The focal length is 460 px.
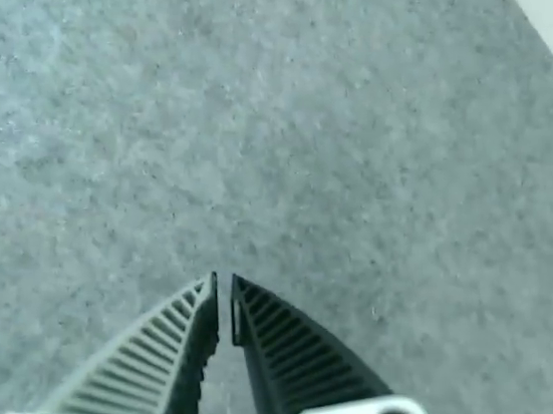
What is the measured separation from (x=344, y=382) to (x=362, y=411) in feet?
0.036

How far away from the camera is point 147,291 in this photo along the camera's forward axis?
22.2cm

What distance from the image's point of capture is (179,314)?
4.06 inches

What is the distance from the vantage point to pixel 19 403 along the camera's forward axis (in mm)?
200

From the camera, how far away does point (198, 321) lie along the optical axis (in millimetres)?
104

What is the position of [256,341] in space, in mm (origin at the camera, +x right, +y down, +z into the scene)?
(-4, 29, 99)

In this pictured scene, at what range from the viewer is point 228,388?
0.744 ft

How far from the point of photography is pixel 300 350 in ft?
0.313

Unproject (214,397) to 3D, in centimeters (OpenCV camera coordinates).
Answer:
(-3.1, 9.4, 22.5)

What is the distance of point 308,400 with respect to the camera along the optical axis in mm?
83

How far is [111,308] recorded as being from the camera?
216 millimetres

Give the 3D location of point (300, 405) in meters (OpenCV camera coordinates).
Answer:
(0.004, 0.035, 0.081)

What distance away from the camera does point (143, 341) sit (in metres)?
0.093
